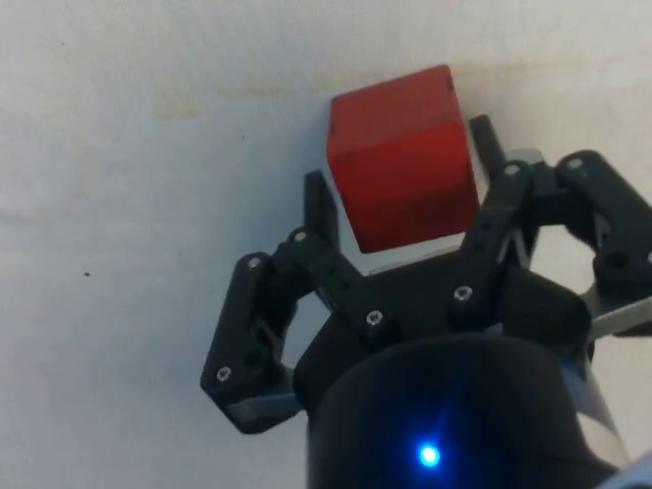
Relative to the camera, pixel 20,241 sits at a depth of 31.9cm.
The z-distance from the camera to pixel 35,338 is 36.5cm.
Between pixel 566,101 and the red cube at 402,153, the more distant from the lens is pixel 566,101.
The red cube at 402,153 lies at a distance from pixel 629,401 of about 24.8cm.
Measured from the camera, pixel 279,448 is 42.0cm away.
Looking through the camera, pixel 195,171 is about 28.6cm away.
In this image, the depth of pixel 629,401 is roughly 36.9cm.
